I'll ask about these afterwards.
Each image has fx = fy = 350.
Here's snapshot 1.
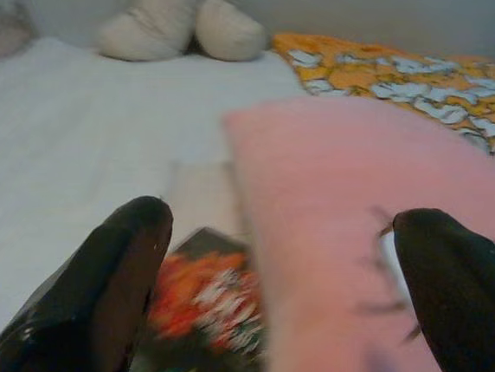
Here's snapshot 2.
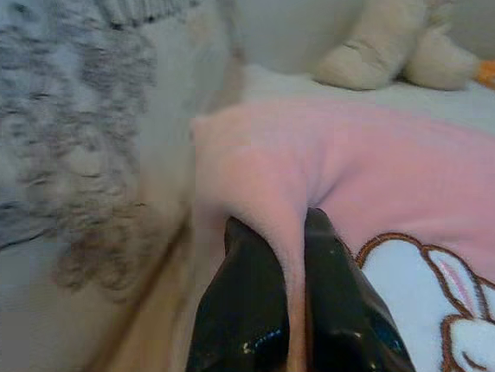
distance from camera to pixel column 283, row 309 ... 60 mm
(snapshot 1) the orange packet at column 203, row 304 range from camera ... 291 mm
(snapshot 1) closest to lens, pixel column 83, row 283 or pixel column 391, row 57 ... pixel column 83, row 283
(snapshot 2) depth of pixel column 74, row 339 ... 246 mm
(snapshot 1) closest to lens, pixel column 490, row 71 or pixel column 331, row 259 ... pixel column 331, row 259
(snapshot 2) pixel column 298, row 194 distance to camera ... 87 mm
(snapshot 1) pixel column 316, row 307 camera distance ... 182 mm
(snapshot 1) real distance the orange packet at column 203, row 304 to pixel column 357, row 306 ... 152 mm
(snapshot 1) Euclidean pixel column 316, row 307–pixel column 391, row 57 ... 1053 mm
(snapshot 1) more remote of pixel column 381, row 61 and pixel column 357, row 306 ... pixel column 381, row 61
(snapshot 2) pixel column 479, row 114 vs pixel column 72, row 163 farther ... pixel column 479, row 114
